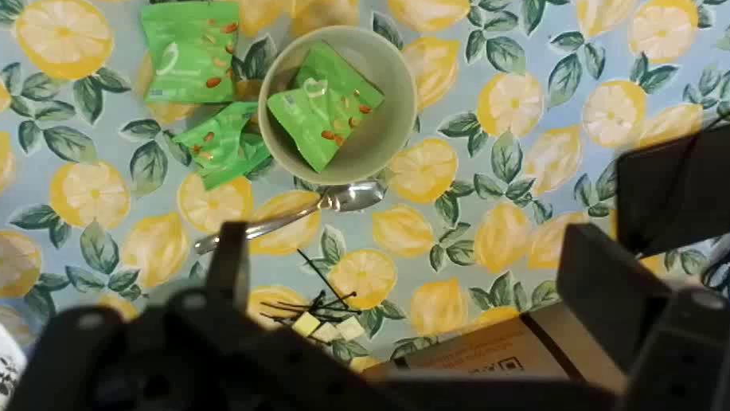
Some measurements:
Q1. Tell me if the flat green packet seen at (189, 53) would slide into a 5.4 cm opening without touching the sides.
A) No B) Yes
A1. A

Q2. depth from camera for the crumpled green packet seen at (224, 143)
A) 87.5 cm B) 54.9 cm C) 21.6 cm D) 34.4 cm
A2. B

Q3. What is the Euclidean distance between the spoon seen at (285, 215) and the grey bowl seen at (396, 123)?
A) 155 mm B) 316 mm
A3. A

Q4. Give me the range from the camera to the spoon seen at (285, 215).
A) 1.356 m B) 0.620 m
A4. B

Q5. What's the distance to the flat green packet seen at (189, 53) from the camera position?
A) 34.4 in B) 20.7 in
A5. B

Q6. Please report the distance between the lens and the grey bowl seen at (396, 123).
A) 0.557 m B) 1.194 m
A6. A

